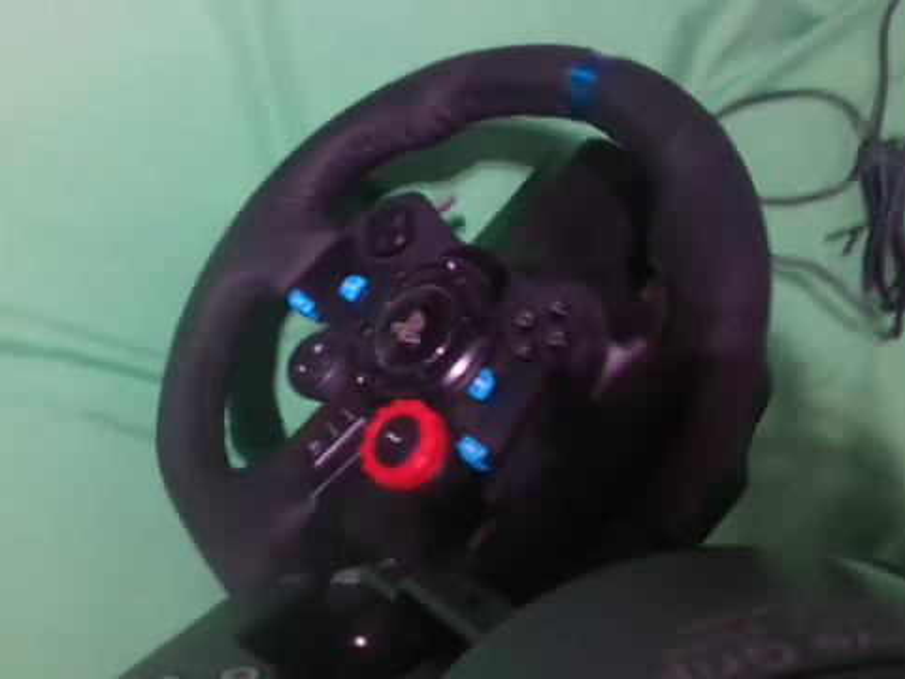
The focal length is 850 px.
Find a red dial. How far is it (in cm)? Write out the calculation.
Position in the image: (404, 446)
Edge pixels: (404, 400), (404, 489)
Size in the image = 489 - 400 = 89 px
Actual size ~ 3.5 cm
Distance from the camera = focal length * actual size / size in the image = 850 * 3.5 / 89 = 33.4 cm
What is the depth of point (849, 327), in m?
0.515
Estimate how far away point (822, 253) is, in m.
0.513
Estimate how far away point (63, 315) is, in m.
0.521
